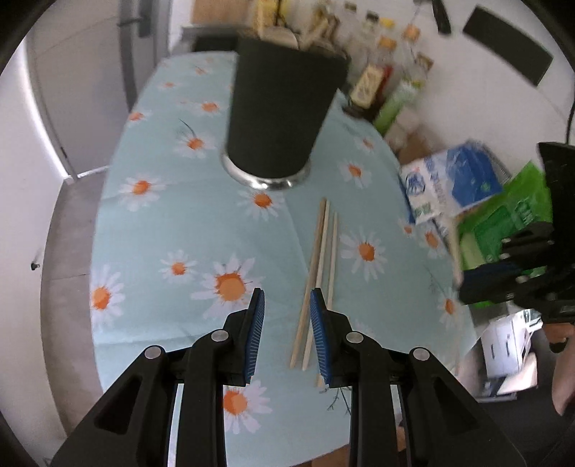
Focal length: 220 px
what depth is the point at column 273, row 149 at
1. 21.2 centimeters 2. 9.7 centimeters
1. 21.2 centimeters
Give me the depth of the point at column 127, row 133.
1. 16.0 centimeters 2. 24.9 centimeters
2. 24.9 centimeters
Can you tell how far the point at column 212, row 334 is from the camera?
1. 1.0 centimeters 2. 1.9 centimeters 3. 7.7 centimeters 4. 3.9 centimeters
3. 7.7 centimeters
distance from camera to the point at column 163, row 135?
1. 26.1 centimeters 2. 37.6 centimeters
1. 26.1 centimeters
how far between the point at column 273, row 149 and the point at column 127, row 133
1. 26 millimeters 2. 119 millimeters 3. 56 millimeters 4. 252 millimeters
4. 252 millimeters
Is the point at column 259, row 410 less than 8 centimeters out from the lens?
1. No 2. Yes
1. No
